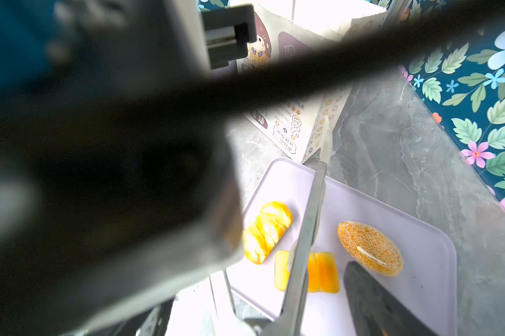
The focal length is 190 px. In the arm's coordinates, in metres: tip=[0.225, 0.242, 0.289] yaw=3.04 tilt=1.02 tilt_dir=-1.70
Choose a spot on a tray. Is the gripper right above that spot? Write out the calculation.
Tray: at (424, 287)
Spot straight below the gripper: (251, 281)
Gap right in the picture ≈ 0.296 m
Gap up in the picture ≈ -0.012 m
Picture right, in the arm's axes = (cos(yaw), sin(yaw)) = (cos(3.04), sin(3.04)) = (-0.995, 0.101)
Picture up, in the arm's axes = (-sin(yaw), cos(yaw)) = (-0.101, -0.995)
Move = gap right × picture right + gap up × picture up = 0.296 × (-0.995, 0.101) + (-0.012) × (-0.101, -0.995) = (-0.293, 0.042) m
New position = tip + move = (0.225, 0.242) + (-0.293, 0.042) = (-0.068, 0.284) m
Distance to move = √((-0.293)² + 0.042²) = 0.296 m
Lined up (within 0.02 m)? 0.296 ≥ 0.02, so no
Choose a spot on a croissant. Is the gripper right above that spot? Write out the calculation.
Croissant: at (262, 235)
Spot straight below the gripper: (251, 281)
Gap right in the picture ≈ 0.018 m
Gap up in the picture ≈ 0.063 m
Picture right, in the arm's axes = (cos(yaw), sin(yaw)) = (cos(3.04), sin(3.04)) = (-0.995, 0.101)
Picture up, in the arm's axes = (-sin(yaw), cos(yaw)) = (-0.101, -0.995)
Move = gap right × picture right + gap up × picture up = 0.018 × (-0.995, 0.101) + 0.063 × (-0.101, -0.995) = (-0.024, -0.061) m
New position = tip + move = (0.225, 0.242) + (-0.024, -0.061) = (0.201, 0.181) m
Distance to move = √((-0.024)² + (-0.061)²) = 0.066 m
Lined up (within 0.02 m)? 0.066 ≥ 0.02, so no
